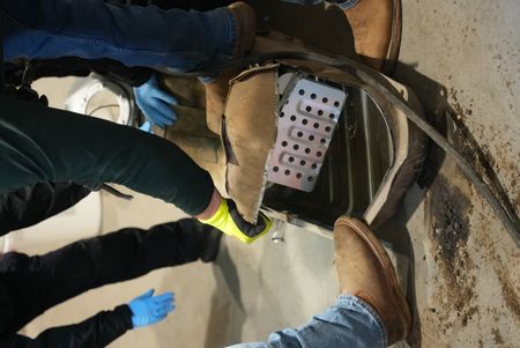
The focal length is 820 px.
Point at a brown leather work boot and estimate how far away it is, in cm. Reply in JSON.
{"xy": [370, 275], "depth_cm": 192.6}
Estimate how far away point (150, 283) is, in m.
2.990
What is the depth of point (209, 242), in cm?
273.5
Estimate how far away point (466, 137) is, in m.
1.787
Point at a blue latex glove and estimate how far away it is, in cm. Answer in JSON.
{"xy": [156, 103], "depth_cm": 232.9}
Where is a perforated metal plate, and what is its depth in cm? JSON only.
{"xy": [304, 132], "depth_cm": 209.6}
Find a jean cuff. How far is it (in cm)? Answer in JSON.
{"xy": [362, 308], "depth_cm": 190.0}
